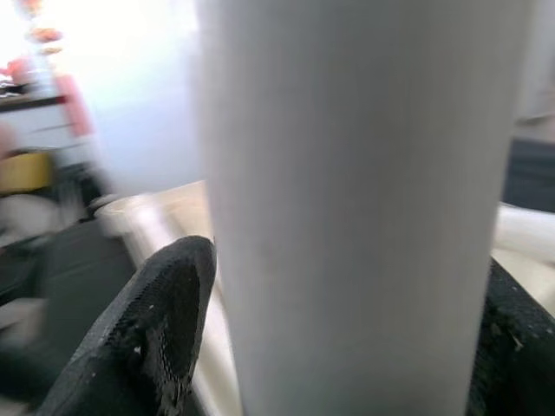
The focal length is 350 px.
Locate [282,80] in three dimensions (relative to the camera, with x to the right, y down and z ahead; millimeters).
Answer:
(1, -13, 37)

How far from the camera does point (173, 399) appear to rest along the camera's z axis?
64 mm

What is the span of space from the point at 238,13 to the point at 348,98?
15mm

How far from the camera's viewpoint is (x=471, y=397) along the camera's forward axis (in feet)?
0.211

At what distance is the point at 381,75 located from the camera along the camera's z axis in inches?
1.39

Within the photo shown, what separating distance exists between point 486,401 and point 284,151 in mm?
61

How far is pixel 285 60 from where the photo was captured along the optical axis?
0.036 m

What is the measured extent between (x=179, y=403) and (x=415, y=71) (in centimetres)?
6.7

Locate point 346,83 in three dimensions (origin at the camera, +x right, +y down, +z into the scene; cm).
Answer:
(0.7, -1.2, 3.5)

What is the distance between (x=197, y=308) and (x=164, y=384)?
0.020 m

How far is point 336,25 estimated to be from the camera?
0.034 meters

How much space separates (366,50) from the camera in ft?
0.113

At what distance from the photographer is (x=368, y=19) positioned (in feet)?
0.110

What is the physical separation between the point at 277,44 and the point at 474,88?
3.1cm

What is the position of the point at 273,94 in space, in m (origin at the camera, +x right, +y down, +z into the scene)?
(0.000, -0.012, 0.038)

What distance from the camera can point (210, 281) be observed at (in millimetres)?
90

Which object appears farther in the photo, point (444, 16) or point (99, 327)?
point (99, 327)

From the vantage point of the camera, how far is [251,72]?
38 millimetres

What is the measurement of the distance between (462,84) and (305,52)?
0.020m

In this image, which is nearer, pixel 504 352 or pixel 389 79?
pixel 389 79

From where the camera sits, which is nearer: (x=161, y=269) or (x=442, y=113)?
(x=442, y=113)
